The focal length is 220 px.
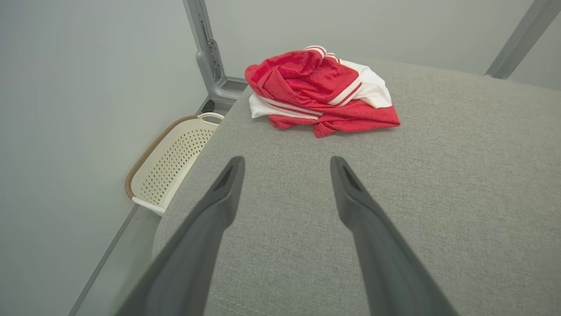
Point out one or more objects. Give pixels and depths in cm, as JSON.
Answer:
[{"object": "garment", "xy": [322, 91], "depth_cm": 30.5}]

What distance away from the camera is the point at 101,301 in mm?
457

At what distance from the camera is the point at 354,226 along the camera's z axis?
0.077m

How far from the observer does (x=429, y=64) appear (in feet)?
2.220

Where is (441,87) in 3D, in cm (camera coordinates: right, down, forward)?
(28.2, -10.9, 36.4)

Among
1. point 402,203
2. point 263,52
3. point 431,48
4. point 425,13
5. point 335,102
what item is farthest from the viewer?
point 263,52

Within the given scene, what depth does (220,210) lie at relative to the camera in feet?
0.245

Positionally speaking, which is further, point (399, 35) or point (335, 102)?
point (399, 35)

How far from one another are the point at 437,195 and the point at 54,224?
1.961 feet

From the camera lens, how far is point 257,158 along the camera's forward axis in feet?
0.946

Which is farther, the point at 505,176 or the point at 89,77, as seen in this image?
the point at 89,77

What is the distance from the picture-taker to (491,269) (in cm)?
19.3

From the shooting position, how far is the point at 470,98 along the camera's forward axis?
0.341 metres

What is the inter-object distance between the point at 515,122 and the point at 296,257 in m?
0.378

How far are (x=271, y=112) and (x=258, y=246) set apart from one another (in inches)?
7.17

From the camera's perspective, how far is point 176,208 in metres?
0.268

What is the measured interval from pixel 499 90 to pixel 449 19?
35.4 centimetres

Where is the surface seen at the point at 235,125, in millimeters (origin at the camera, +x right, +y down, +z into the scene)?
(-71, -42, 348)
